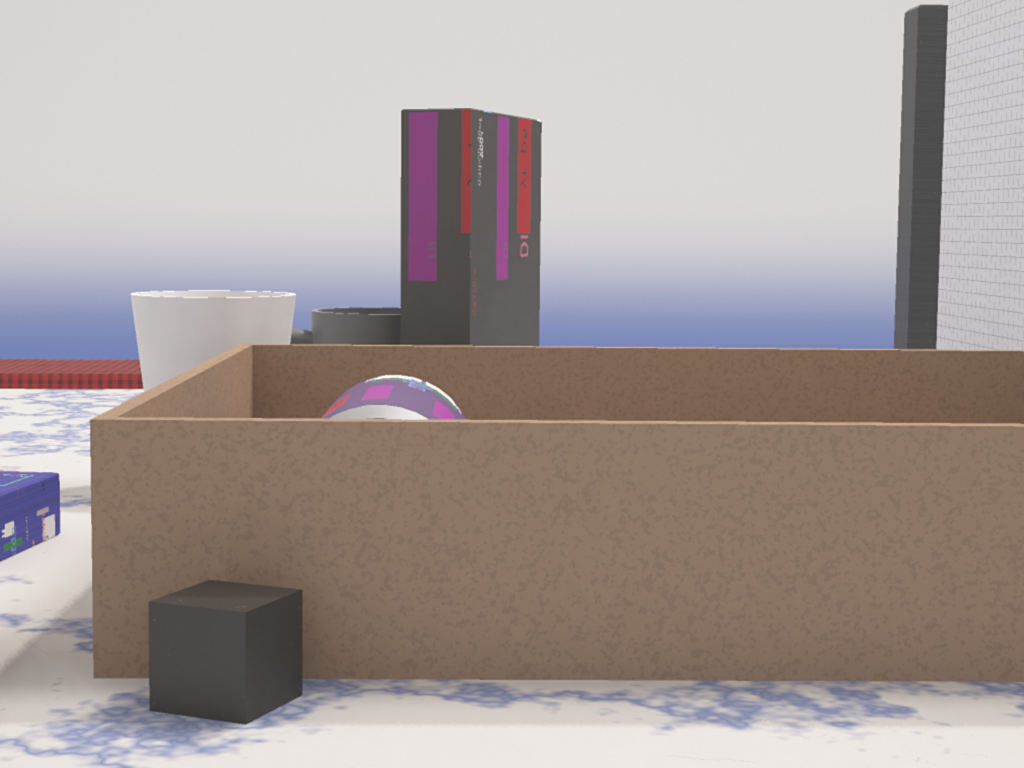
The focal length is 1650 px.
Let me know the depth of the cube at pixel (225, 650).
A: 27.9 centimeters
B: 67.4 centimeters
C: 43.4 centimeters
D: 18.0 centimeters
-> C
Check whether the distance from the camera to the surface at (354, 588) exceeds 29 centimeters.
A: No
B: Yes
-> B
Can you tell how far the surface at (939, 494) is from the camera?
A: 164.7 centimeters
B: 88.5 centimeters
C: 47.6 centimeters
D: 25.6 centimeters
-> C
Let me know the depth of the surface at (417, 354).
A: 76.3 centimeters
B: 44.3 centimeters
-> A
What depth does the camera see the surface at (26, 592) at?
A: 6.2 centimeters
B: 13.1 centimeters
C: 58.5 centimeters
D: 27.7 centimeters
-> C
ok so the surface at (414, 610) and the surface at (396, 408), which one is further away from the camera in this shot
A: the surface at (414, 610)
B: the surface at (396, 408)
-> B
